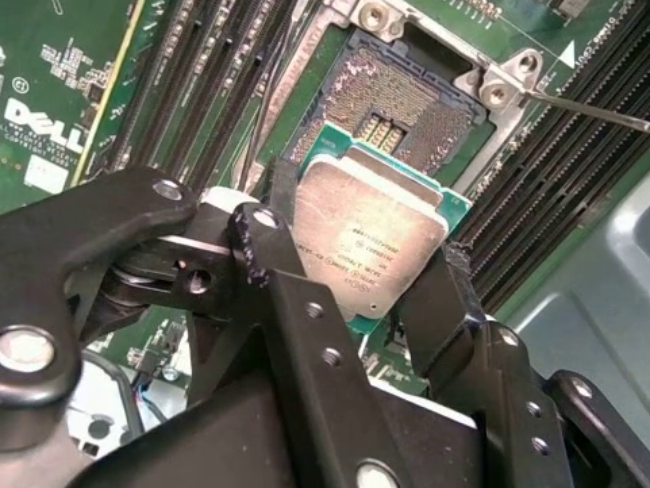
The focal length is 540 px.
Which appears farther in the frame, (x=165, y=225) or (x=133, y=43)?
(x=133, y=43)

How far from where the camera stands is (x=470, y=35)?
0.168 m

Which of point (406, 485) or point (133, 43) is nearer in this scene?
point (406, 485)

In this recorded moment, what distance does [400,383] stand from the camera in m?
0.244

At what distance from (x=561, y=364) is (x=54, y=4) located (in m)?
0.205

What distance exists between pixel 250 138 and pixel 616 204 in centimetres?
13.6

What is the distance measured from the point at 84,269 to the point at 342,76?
0.115 metres

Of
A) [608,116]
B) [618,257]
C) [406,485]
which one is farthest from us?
[618,257]

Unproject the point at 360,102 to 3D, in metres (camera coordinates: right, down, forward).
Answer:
(0.011, -0.046, 0.176)

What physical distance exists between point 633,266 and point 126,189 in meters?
0.167

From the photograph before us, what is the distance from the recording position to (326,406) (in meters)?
0.068

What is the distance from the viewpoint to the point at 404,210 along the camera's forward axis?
14.0 cm

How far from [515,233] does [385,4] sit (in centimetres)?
9.6

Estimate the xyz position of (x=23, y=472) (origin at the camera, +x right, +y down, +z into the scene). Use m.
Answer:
(-0.033, 0.025, 0.057)

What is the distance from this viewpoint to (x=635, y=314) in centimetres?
17.2

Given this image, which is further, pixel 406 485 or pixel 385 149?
pixel 385 149

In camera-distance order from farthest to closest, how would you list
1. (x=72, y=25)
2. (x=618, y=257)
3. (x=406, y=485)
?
(x=618, y=257)
(x=72, y=25)
(x=406, y=485)

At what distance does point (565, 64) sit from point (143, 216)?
0.144m

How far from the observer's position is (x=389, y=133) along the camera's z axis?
0.181 metres

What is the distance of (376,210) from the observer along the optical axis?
0.457ft

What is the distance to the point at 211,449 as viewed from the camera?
0.206ft

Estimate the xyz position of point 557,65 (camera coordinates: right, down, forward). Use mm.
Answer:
(75, -57, 172)

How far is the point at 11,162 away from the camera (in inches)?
7.36
